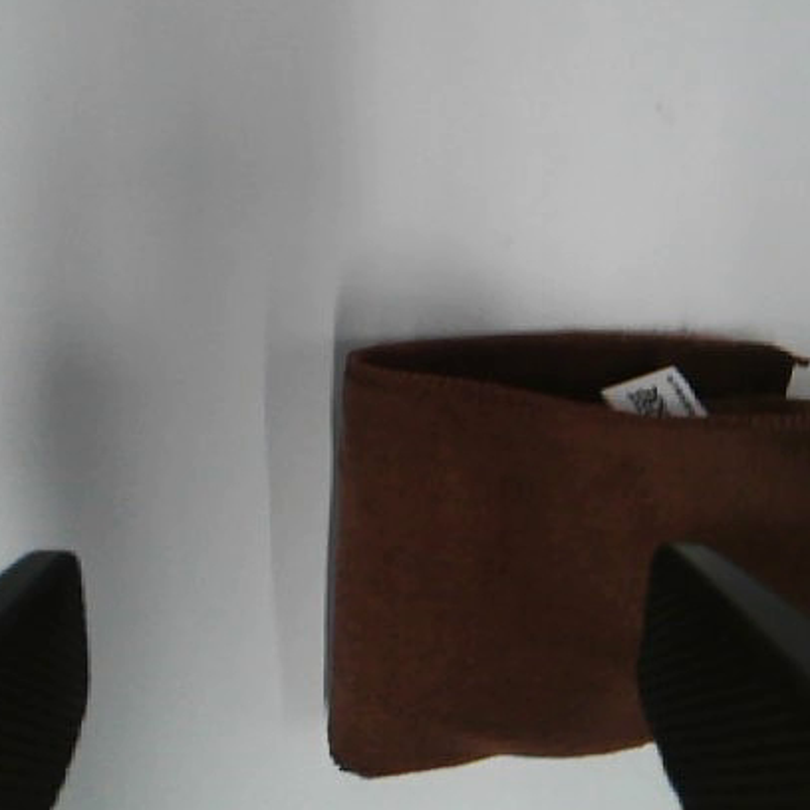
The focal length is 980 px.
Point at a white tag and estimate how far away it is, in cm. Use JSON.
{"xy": [656, 394], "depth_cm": 28.2}
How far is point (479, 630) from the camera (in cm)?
25.7
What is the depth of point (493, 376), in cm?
28.8
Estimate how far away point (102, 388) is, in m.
0.265
